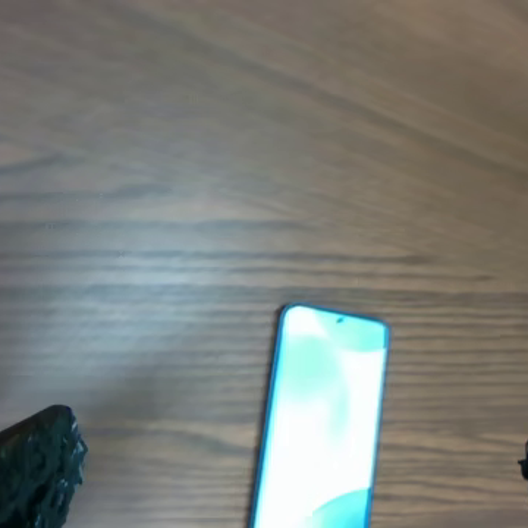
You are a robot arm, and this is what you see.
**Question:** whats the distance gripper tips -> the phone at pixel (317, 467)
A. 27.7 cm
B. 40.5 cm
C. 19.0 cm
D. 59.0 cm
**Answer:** C

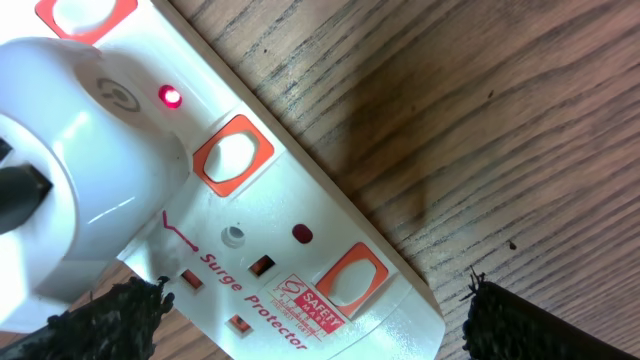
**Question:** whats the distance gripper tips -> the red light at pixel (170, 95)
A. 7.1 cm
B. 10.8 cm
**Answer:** A

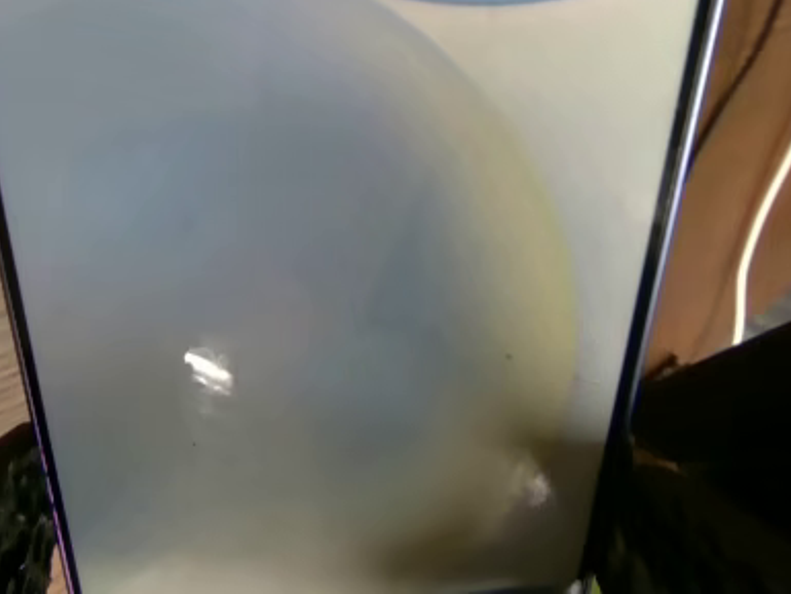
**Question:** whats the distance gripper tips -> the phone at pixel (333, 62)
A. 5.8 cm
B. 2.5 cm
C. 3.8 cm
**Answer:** A

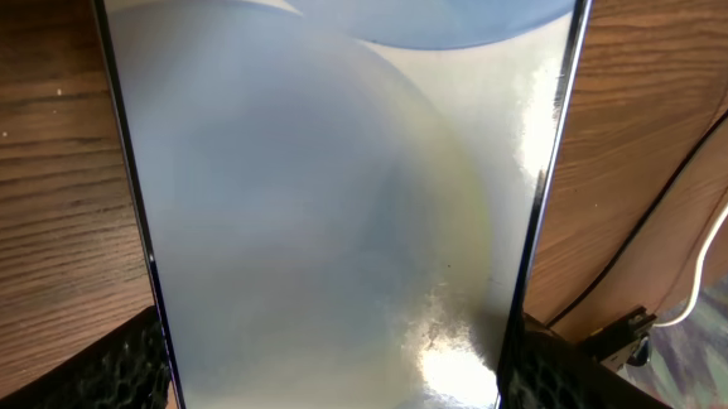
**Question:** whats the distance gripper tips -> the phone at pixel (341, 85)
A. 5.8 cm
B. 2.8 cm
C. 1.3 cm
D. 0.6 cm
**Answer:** A

